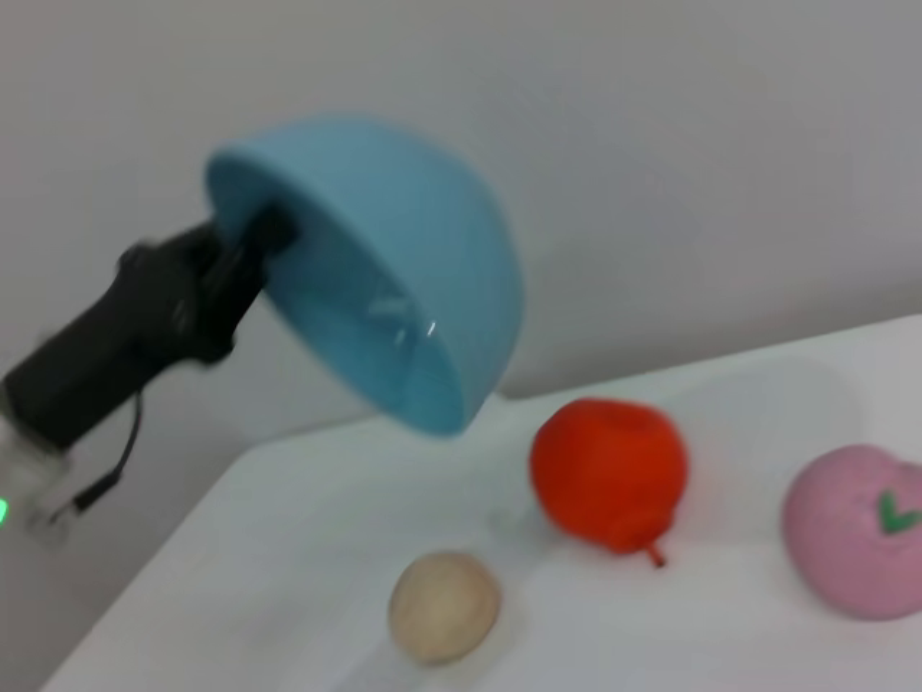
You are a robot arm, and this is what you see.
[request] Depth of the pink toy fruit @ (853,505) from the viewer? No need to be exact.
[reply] Roughly 13 inches.
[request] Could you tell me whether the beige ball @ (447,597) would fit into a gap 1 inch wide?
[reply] Nope.
